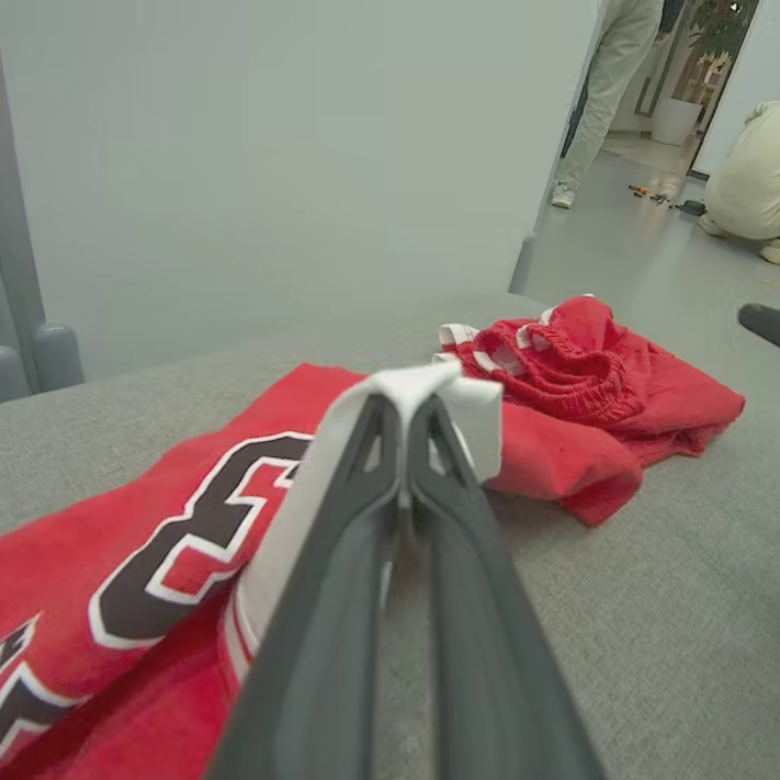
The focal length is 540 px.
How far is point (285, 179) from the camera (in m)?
0.68
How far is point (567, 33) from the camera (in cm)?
91.4
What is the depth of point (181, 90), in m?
0.55
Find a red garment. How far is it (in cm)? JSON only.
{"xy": [580, 369], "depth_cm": 33.6}
